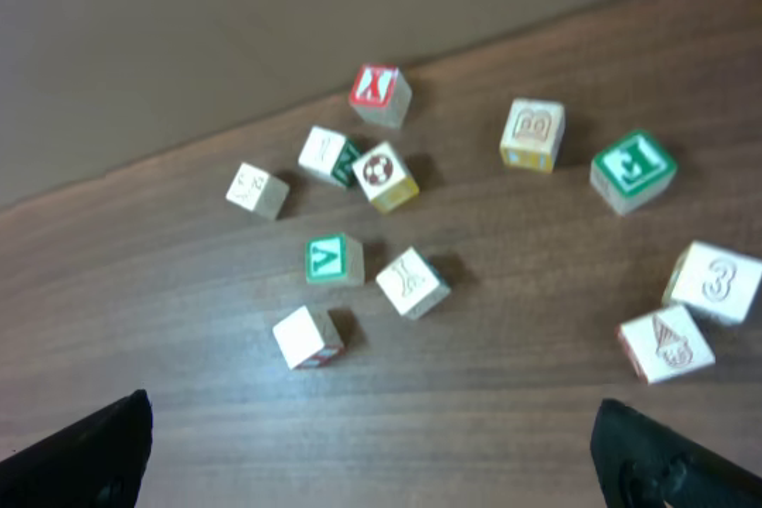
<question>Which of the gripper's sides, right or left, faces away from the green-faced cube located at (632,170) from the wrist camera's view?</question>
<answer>Left.</answer>
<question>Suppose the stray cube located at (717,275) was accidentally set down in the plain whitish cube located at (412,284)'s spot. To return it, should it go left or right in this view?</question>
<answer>Right.</answer>
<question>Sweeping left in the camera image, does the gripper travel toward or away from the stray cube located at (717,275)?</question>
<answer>Away from.</answer>
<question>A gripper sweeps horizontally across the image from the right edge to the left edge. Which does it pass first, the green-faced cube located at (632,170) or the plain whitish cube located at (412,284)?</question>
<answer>The green-faced cube.</answer>
